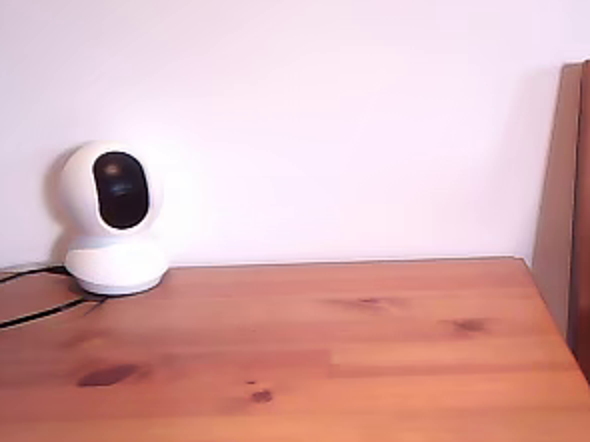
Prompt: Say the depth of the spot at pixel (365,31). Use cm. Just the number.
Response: 77.5

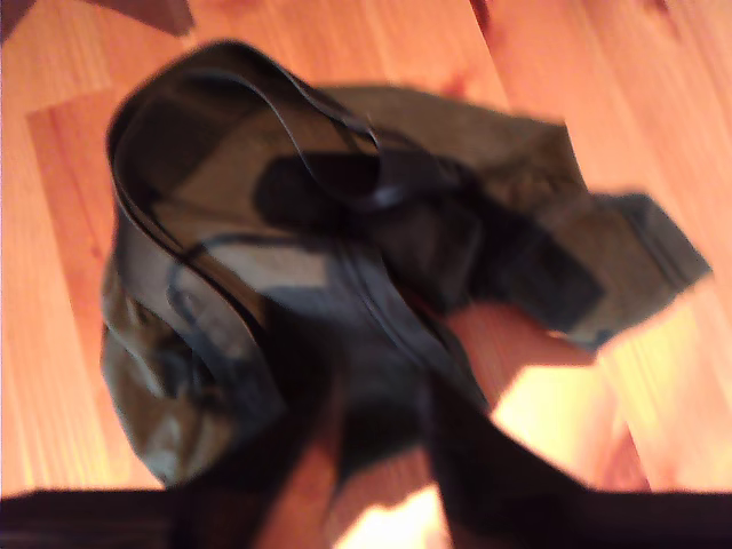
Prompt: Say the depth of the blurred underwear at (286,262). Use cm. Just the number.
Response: 21.0

